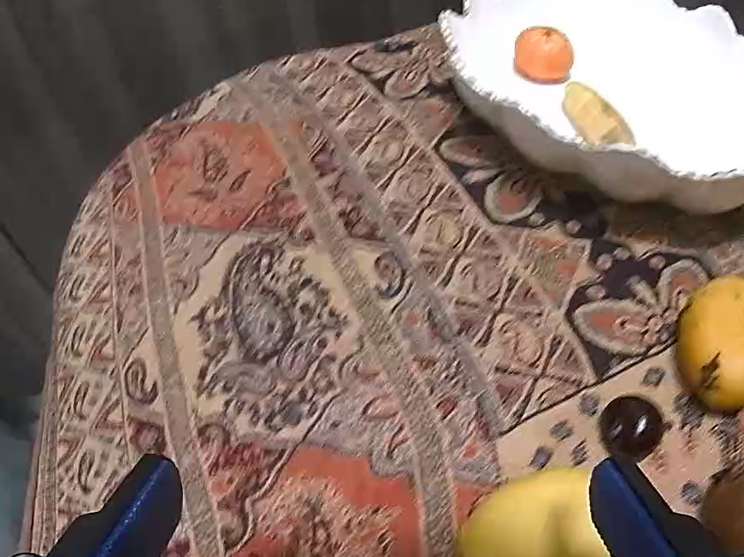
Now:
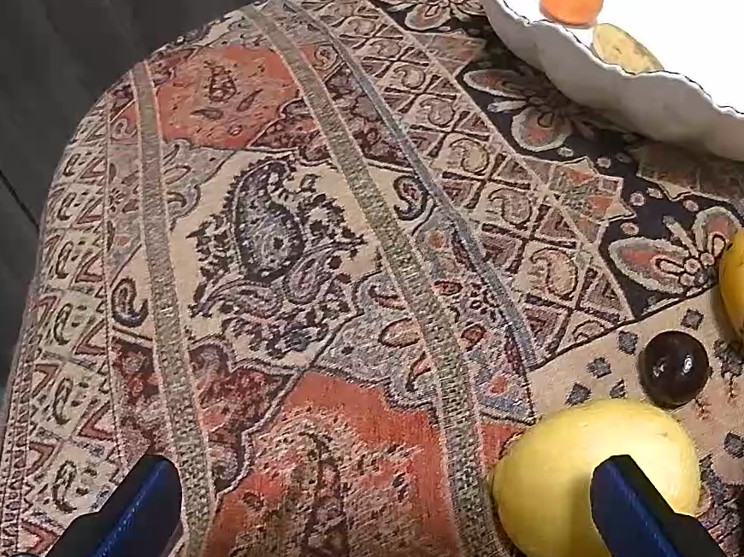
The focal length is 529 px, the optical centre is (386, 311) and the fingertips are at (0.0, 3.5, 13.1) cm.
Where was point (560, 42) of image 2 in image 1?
[520, 119]
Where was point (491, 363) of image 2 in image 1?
[462, 431]
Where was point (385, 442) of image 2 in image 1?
[369, 506]
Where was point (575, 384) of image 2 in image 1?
[538, 448]
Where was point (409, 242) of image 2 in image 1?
[388, 320]
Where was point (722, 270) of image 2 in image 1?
[682, 328]
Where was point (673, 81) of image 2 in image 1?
[627, 153]
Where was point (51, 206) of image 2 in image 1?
[62, 287]
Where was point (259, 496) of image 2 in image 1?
[262, 555]
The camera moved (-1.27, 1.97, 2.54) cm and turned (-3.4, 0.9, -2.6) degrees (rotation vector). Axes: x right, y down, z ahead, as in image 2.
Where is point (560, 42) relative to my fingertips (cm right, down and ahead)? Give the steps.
In image 1: (520, 119)
Lens distortion: too large to triangulate
Estimated depth ≈ 21.7 cm
Right of the camera ≈ 8.3 cm
Down from the camera ≈ -12.8 cm
Offset = (right, down, depth) - fingertips = (8.3, -12.8, 21.7) - (0.0, 3.5, 13.1) = (8.3, -16.3, 8.6) cm
Between the fingers? no
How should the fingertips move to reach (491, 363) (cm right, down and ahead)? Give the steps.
In image 1: (462, 431)
Lens distortion: small
Without the rotation = (462, 431) rotated by (3.4, -0.9, 2.6) degrees = (448, 401)
Shift in x = 448 - 491 = -43 px
Pixels from centre = 448 - 386 = 62 px
Depth = (focal length × move right - pixels from centre × move ahead) / shift = (529 × (-1.27) - 62 × 2.54) / (-43) = (-671.83 - 157.48) / (-43) = -829.31 / (-43) = 19.3 cm
Right of the camera = (x - centre x) × depth / focal length = (491 - 386) × 19.3 / 529 = 3.8 cm
Down from the camera = (y - centre y) × depth / focal length = (363 - 311) × 19.3 / 529 = 1.9 cm
Offset = (right, down, depth) - fingertips = (3.8, 1.9, 19.3) - (0.0, 3.5, 13.1) = (3.8, -1.6, 6.2) cm
Between the fingers? no
